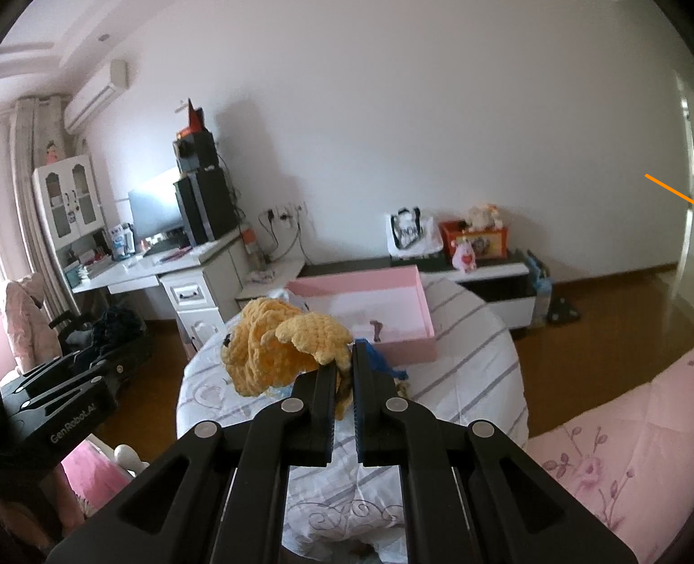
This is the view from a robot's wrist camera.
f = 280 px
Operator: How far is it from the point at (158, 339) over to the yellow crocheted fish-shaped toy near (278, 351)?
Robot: Somewhere around 2.71 meters.
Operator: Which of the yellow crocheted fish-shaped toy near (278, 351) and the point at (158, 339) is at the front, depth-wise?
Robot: It looks like the yellow crocheted fish-shaped toy near (278, 351) is nearer.
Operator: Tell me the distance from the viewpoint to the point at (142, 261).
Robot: Its depth is about 1.50 meters.
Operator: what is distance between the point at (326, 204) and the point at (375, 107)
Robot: Around 0.64 meters, point to point.
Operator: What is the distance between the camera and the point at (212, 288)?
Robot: I'd estimate 1.24 meters.
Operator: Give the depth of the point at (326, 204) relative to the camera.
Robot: Estimated at 1.58 meters.
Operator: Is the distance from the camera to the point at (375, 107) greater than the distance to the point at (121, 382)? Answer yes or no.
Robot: no
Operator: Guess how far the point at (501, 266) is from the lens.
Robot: It's roughly 1.29 meters from the lens.
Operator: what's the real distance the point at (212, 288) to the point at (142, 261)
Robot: About 0.78 meters, straight-line.
